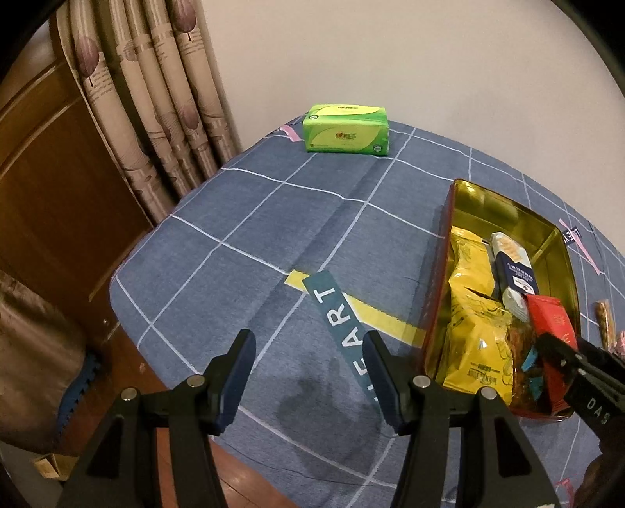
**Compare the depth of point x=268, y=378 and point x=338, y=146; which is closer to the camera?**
point x=268, y=378

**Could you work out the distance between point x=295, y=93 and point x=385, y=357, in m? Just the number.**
0.647

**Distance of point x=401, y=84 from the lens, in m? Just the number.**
0.355

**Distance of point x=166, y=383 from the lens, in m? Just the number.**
0.179

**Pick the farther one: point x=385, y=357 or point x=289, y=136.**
point x=289, y=136

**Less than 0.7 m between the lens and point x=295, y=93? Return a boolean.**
True

